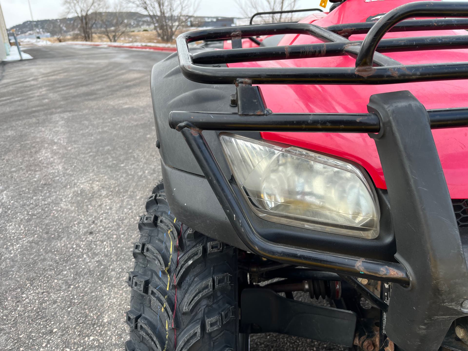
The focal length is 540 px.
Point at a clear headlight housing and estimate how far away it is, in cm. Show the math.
Pixel: (304, 187)
Endpoints: (225, 154), (378, 219)
Size in pixels = √((378 − 225)² + (219 − 154)²) = 166 px
Actual size ≈ 25.0 cm
Distance from the camera = focal length × actual size ÷ size in pixels = 540 × 25.0 ÷ 166 = 81.3 cm
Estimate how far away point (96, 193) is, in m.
0.97
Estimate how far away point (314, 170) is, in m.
0.81
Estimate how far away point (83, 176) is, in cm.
99.2
